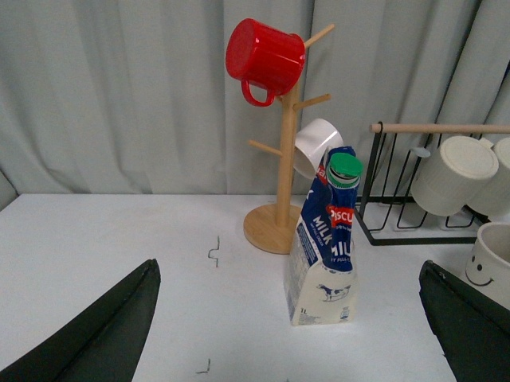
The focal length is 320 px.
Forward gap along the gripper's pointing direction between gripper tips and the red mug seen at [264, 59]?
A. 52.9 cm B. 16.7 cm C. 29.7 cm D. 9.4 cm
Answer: C
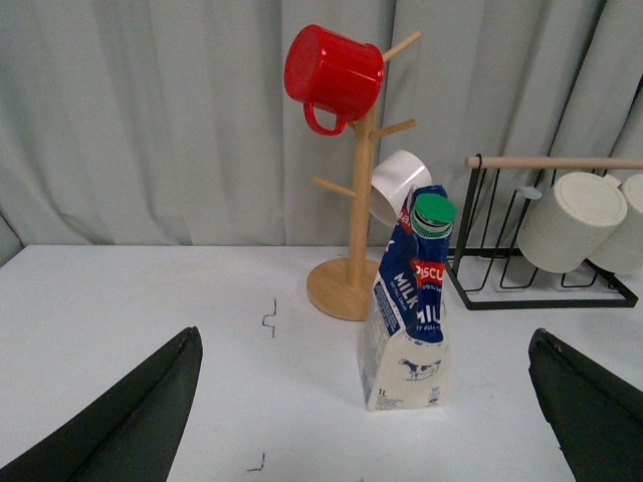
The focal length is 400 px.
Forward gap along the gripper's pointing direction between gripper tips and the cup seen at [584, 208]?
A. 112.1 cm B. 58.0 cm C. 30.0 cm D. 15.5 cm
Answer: C
